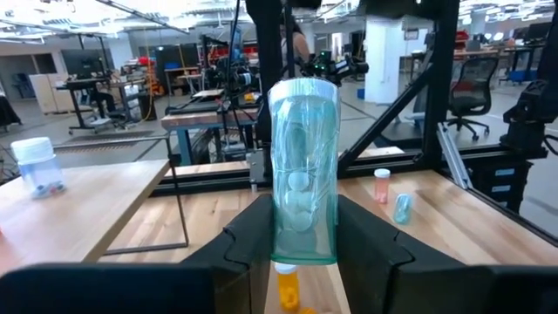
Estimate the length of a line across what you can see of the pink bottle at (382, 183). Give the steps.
Actual size ≈ 6.8 cm
Endpoints: (382, 168), (382, 203)
Size in the image = 203 - 168 = 35 px
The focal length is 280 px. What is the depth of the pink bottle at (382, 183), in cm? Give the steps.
Distance = focal length × actual size / size in the image = 280 × 6.8 / 35 = 54.4 cm
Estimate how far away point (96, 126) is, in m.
4.719
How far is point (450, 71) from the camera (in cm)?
59.2
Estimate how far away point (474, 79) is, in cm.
352.8
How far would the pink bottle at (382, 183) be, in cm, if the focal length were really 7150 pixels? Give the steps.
Distance = focal length × actual size / size in the image = 7150 × 6.8 / 35 = 1389.1 cm
